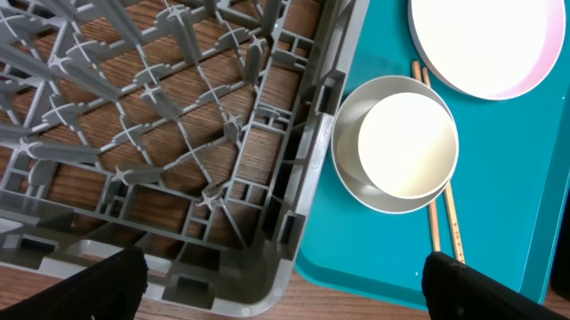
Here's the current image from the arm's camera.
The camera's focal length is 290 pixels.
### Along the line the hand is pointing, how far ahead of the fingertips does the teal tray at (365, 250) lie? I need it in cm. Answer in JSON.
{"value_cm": 15.2}

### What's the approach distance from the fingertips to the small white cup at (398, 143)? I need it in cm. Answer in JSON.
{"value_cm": 12.2}

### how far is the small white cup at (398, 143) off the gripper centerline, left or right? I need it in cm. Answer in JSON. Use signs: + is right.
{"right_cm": 8.2}

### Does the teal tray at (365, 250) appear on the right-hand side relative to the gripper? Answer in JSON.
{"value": true}

